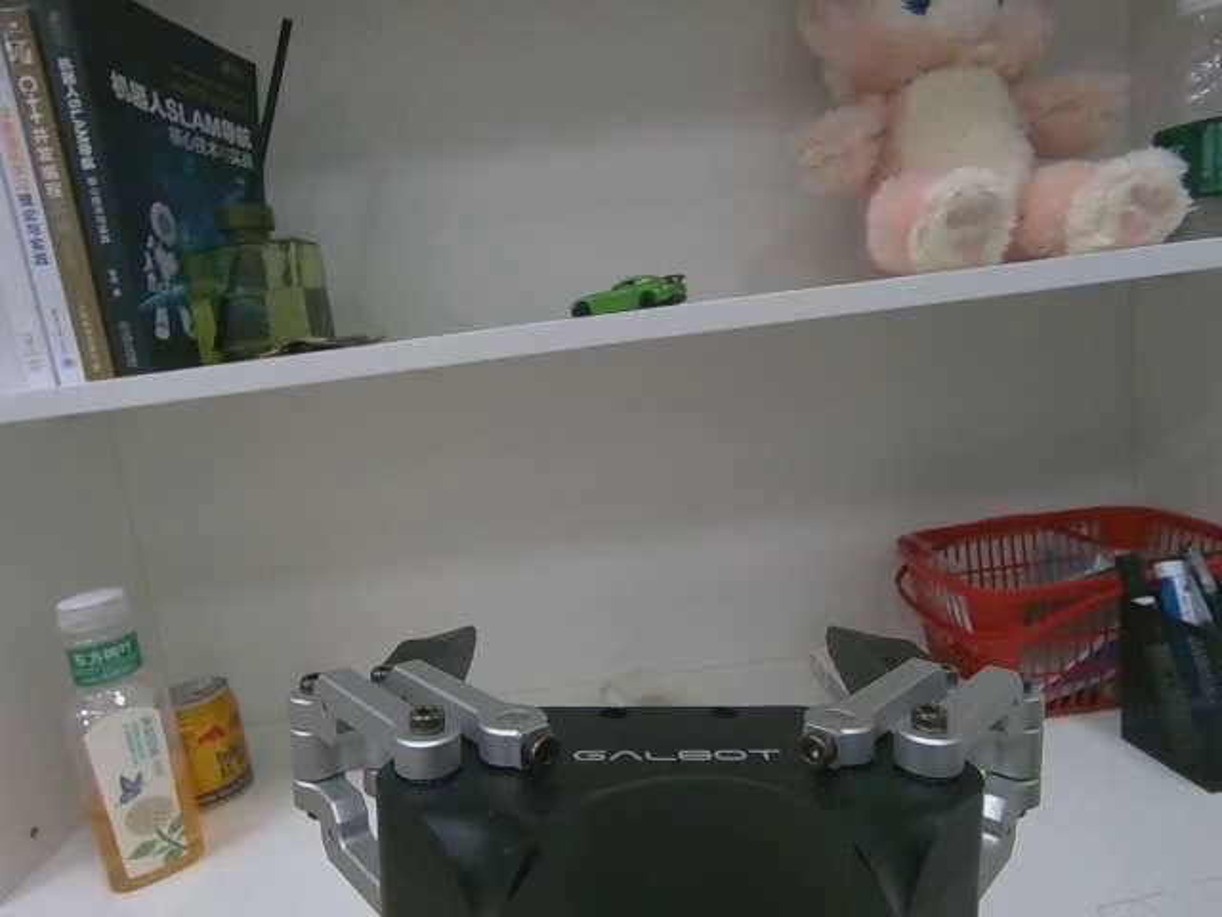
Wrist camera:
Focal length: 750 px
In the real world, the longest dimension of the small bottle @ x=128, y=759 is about 207 millimeters.
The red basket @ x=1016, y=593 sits 547 millimeters from the camera.
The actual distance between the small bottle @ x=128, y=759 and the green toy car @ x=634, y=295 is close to 462 millimeters.
